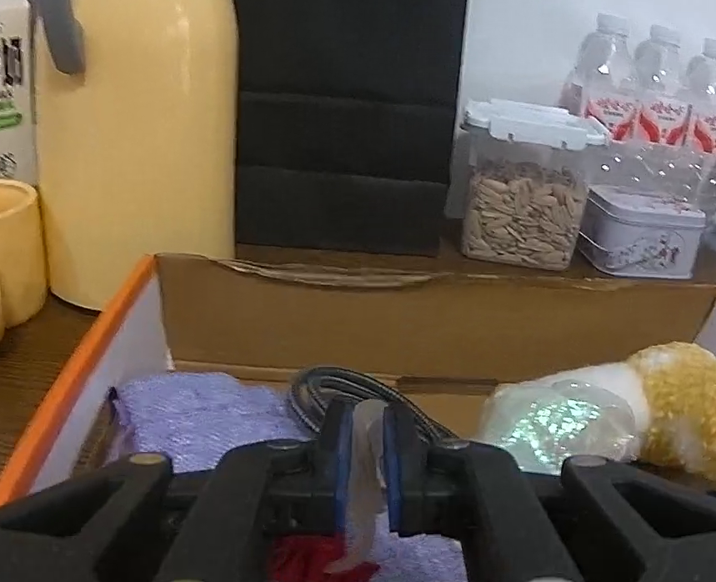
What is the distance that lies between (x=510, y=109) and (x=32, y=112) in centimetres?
40.3

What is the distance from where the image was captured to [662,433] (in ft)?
0.827

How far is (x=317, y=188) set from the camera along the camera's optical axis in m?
0.505

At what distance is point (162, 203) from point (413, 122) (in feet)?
0.709

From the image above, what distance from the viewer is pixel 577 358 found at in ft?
1.125

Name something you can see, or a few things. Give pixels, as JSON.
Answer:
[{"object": "thin pale strip", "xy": [363, 498]}]

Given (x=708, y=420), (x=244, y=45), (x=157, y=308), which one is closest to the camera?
(x=708, y=420)

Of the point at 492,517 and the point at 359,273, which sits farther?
the point at 359,273

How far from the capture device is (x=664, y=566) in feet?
0.201

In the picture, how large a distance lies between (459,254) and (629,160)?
20.3cm

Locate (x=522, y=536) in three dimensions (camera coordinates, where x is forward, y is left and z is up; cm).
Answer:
(7.3, -2.1, -3.1)

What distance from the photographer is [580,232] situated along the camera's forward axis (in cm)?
55.3

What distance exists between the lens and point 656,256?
0.515 metres

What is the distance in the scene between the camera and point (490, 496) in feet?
0.279

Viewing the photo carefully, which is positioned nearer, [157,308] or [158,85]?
[157,308]

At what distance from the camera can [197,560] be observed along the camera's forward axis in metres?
0.067

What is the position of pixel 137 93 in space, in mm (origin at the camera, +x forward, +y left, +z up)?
(340, 131, 115)

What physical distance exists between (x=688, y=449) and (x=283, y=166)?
376 millimetres
